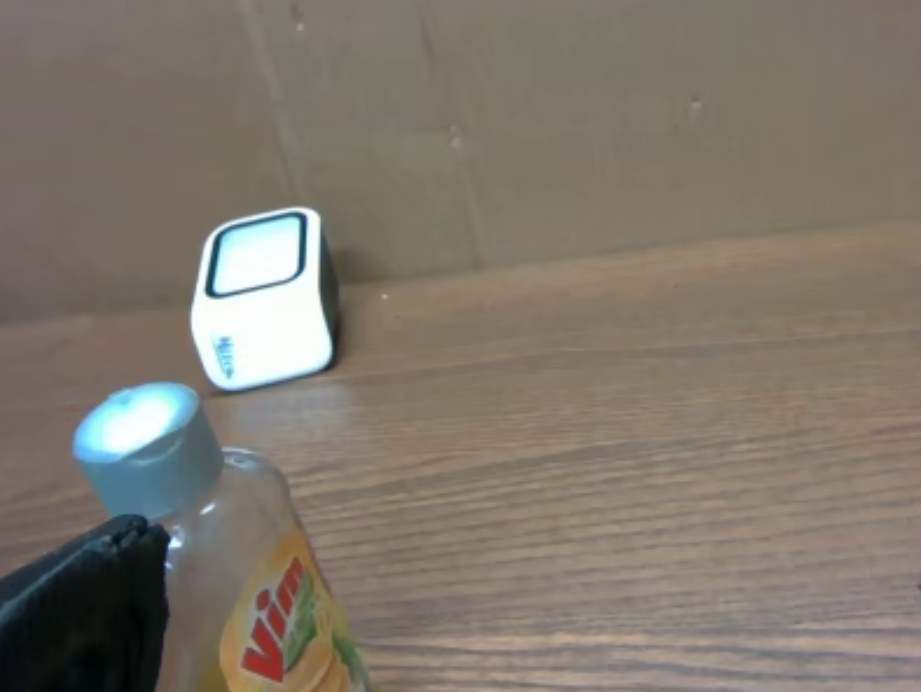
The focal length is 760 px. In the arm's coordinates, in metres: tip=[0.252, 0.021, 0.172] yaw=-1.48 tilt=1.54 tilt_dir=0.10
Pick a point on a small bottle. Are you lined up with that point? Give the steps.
Small bottle: pixel (260, 646)
Spot straight below the gripper: below the picture
Error right in the picture ≈ -0.104 m
Error up in the picture ≈ 0.074 m
Picture right, in the arm's axes = (cos(yaw), sin(yaw)) = (cos(-1.48), sin(-1.48)) = (0.091, -0.996)
Picture up, in the arm's axes = (-sin(yaw), cos(yaw)) = (0.996, 0.091)
Move = error right · picture right + error up · picture up = -0.104 · (0.091, -0.996) + 0.074 · (0.996, 0.091) = (0.064, 0.110) m
Target = tip + move = (0.252, 0.021) + (0.064, 0.110) = (0.316, 0.131) m
Length of the move = √(0.064² + 0.110²) = 0.127 m
Lined up (within 0.02 m)? 0.127 ≥ 0.02, so no
